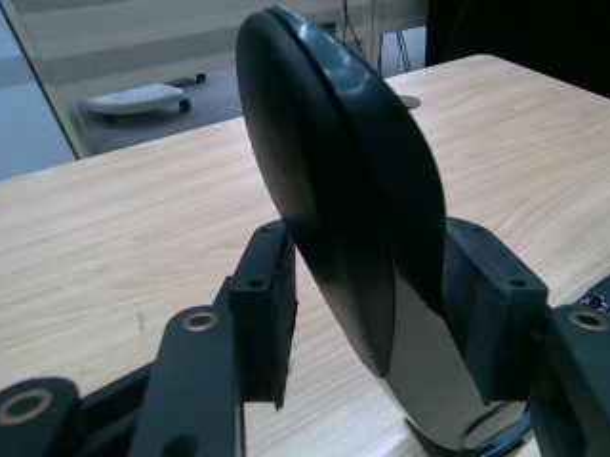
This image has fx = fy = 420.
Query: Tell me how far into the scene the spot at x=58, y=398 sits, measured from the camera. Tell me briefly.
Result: The spot at x=58, y=398 sits 5.4cm from the camera.
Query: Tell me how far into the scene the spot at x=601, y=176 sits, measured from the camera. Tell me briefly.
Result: The spot at x=601, y=176 sits 42.2cm from the camera.
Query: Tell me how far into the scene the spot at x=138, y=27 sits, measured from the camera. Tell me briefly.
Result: The spot at x=138, y=27 sits 129.2cm from the camera.
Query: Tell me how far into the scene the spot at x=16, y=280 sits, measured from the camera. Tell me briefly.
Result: The spot at x=16, y=280 sits 35.8cm from the camera.
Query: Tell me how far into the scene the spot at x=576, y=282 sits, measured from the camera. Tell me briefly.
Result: The spot at x=576, y=282 sits 31.9cm from the camera.
